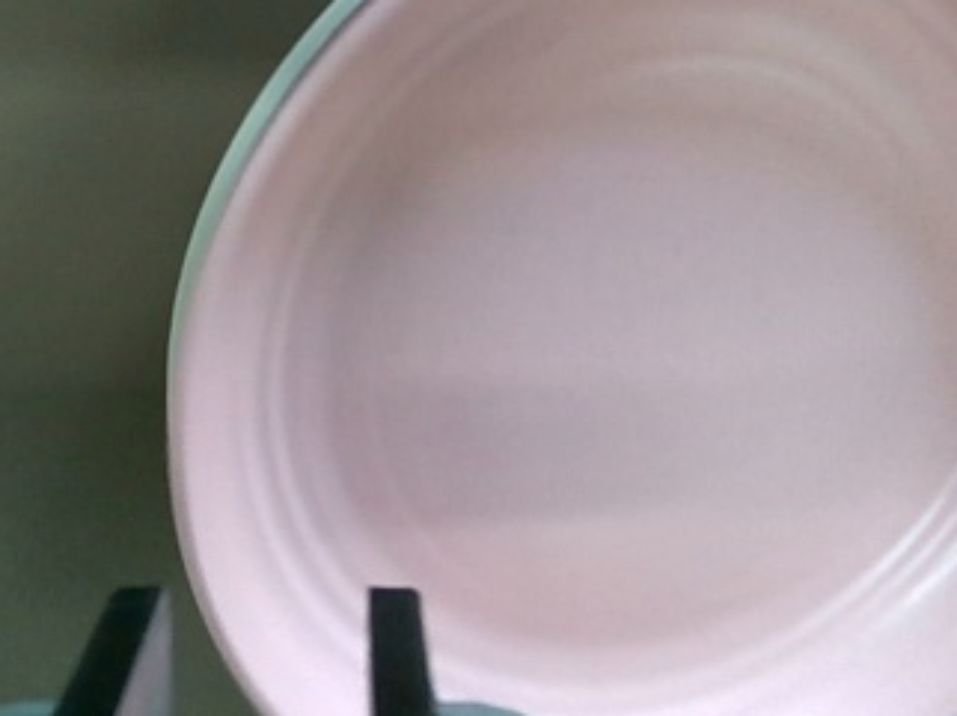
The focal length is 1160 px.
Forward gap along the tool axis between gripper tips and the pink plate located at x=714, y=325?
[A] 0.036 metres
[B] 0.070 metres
[B] 0.070 metres
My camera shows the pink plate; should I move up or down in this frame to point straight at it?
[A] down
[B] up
[B] up
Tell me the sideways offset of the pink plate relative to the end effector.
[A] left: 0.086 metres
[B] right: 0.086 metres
[B] right: 0.086 metres
